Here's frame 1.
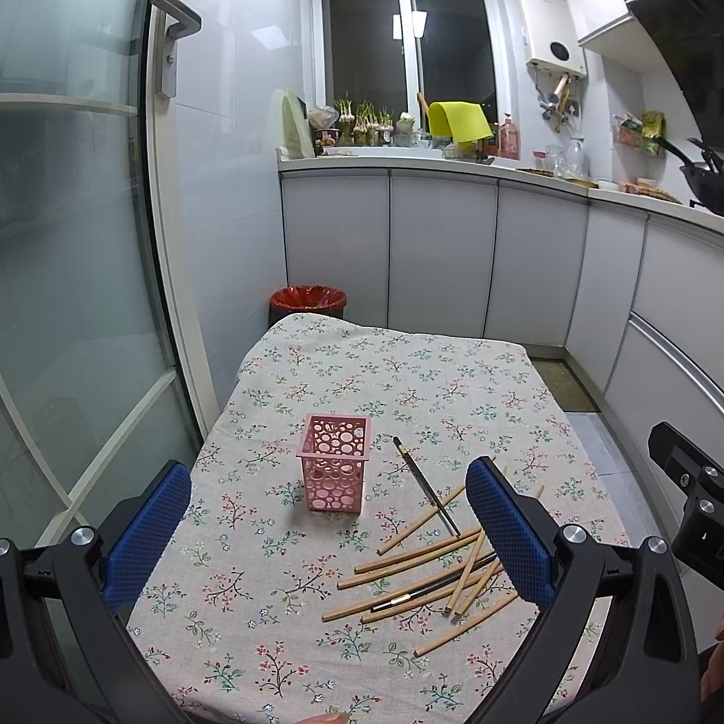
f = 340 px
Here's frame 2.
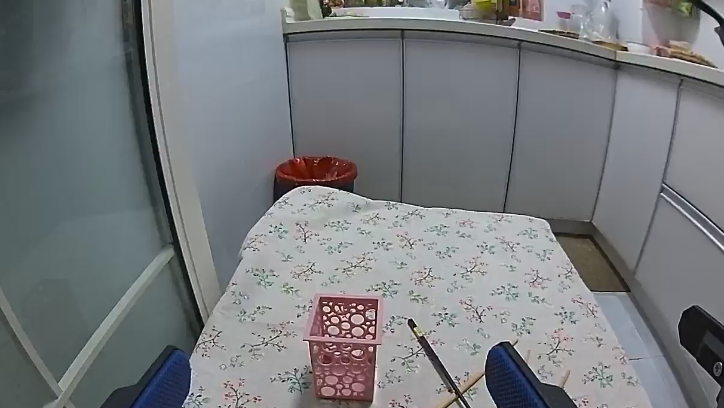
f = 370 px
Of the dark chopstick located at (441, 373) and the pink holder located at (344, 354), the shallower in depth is the pink holder.
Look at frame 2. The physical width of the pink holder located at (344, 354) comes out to 2.7 inches.
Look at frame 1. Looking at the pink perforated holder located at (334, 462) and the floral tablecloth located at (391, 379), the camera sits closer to the pink perforated holder.
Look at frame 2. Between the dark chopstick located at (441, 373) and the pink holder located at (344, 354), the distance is 5.7 inches.
